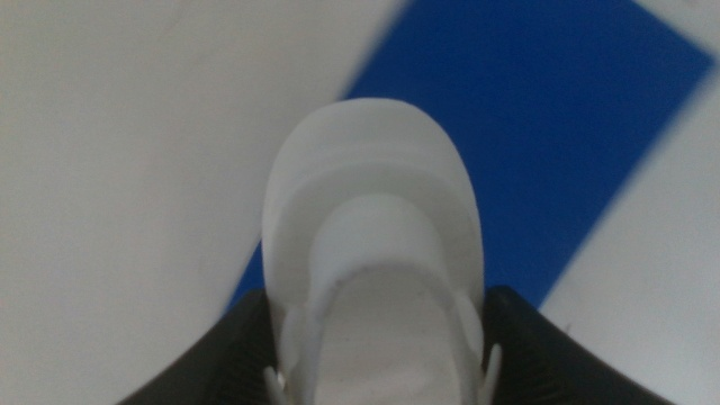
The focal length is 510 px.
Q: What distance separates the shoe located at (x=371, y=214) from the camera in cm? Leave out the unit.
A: 15.9
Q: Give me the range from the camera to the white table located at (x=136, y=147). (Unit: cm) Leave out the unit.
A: 18.0
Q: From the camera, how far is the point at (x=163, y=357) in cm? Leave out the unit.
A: 19.8
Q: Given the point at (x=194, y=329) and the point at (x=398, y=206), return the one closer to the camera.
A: point at (x=398, y=206)
